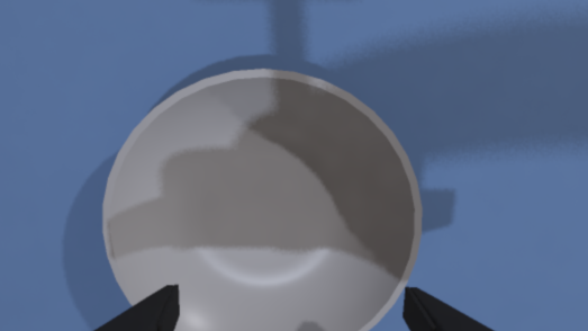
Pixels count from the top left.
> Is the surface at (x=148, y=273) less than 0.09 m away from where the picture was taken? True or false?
false
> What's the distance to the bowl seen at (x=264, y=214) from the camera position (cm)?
18.3 cm
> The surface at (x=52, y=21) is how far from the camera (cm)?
15.9 cm
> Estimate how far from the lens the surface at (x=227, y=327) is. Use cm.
18.3 cm
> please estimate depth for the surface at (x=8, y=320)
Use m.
0.192 m
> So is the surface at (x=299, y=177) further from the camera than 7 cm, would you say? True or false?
true
